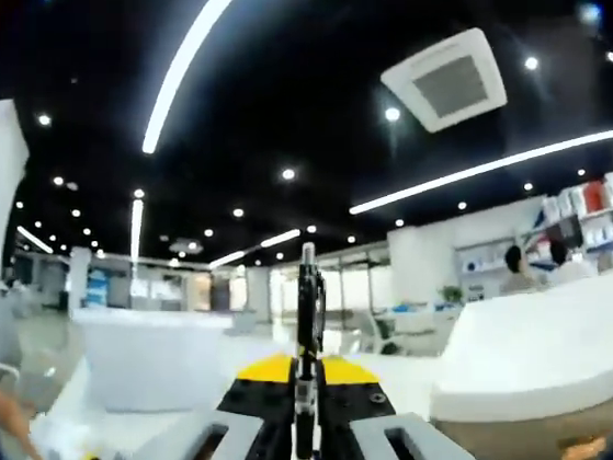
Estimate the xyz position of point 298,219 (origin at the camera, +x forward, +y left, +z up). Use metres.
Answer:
(4.308, 0.143, 0.193)

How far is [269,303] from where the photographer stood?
4991 millimetres

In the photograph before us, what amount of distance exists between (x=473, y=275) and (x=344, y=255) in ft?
9.94

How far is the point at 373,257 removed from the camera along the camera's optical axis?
5.12 meters

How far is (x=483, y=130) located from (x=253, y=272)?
5222 millimetres

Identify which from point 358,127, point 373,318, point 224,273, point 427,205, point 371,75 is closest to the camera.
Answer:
point 371,75

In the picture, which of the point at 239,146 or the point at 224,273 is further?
the point at 224,273

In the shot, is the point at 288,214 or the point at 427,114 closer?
the point at 427,114

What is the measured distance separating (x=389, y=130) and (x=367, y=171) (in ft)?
2.60

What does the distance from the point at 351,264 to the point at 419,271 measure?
65.90 inches

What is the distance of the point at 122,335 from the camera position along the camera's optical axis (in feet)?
1.07

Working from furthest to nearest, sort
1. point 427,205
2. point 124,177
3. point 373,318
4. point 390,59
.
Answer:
1. point 427,205
2. point 124,177
3. point 373,318
4. point 390,59

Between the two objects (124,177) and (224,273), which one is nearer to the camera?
(124,177)

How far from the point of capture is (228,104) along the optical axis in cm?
185.5

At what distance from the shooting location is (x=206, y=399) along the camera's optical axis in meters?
0.42

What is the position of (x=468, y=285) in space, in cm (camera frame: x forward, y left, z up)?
(355.0, -308.8, -98.8)

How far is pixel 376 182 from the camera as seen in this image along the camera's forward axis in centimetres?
319.2

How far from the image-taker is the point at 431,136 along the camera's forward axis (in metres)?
2.21

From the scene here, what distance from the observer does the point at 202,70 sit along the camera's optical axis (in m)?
1.44

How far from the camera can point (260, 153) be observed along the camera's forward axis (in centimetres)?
261.0

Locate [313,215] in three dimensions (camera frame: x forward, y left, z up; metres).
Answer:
(4.151, -0.116, 0.264)

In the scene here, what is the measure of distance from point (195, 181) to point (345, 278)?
3949 millimetres

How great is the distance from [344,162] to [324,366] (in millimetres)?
2889
